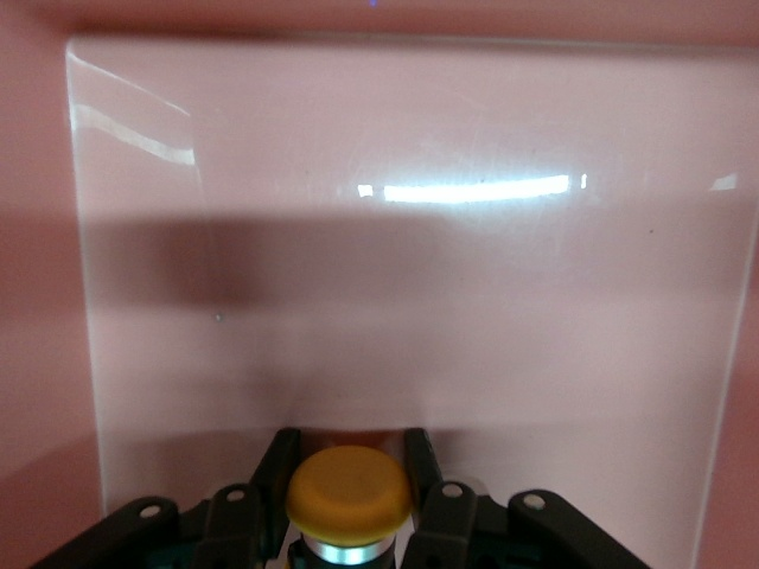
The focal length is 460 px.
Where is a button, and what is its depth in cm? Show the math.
Location: (351, 493)
Opposite edges: (295, 471), (396, 532)
Apparent span = sqrt((396 - 295)**2 + (532 - 471)**2) = 118 px
Actual span ~ 3.5 cm
Distance from the camera = focal length * actual span / apparent span = 460 * 3.5 / 118 = 13.6 cm
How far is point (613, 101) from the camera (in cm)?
13.7
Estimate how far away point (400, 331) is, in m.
0.151
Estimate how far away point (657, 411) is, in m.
0.156
